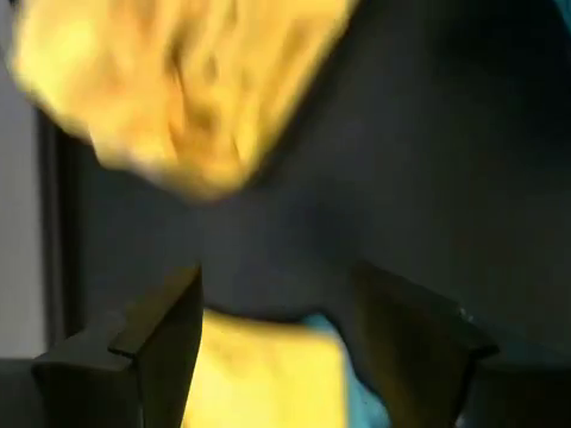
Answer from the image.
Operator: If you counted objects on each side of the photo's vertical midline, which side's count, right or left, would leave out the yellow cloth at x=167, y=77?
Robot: right
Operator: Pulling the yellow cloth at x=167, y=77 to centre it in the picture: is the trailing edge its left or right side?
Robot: left
